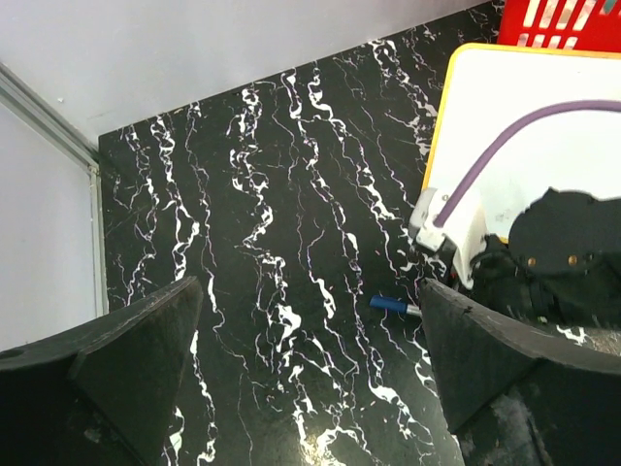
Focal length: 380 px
### You're trying to reach the red basket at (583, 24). Move left or right? Format: JSON
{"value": "right"}

### gap between jaw tips and the whiteboard at (497, 83) (cm)? Format: JSON
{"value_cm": 38.6}

### The blue-capped marker — left of the gripper or not? Format: JSON
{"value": false}

### Please report the distance between the lens and the blue-capped marker. Report lengths in cm. Format: JSON
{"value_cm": 45.4}

